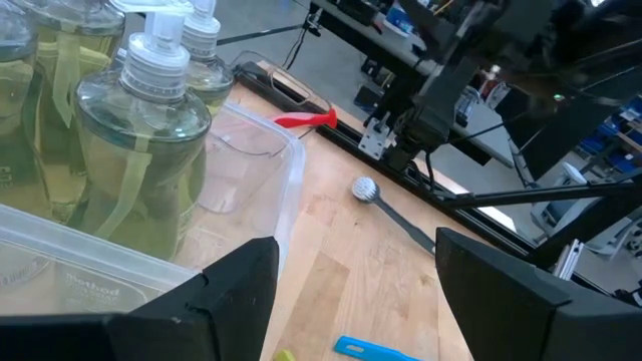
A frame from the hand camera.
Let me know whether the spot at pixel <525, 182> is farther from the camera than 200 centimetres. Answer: yep
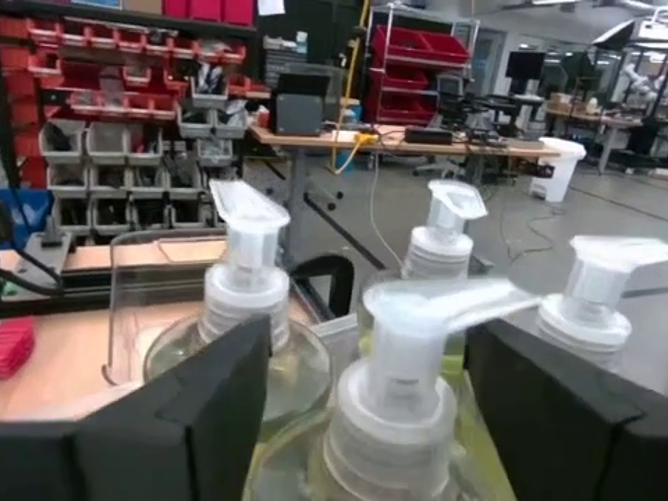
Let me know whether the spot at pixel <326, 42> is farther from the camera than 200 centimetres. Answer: yep
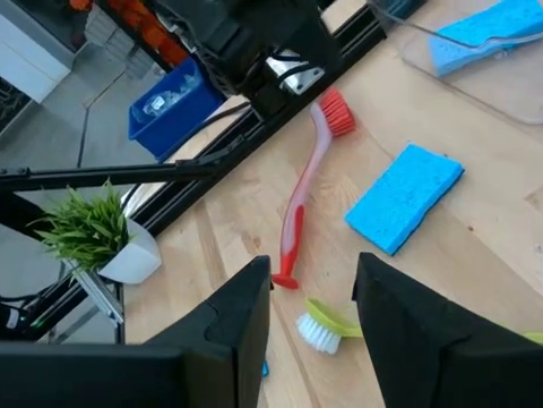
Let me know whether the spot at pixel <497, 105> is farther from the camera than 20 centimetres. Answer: yep
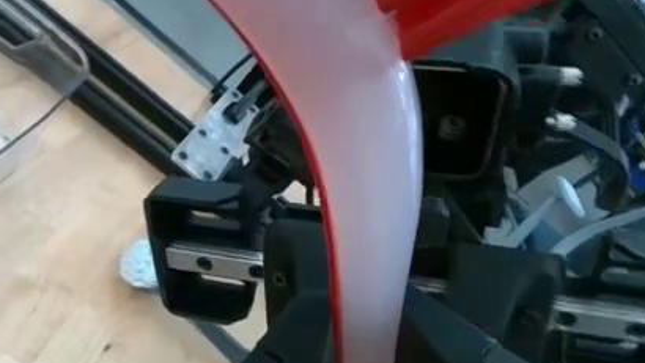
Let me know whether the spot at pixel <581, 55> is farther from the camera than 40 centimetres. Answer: nope
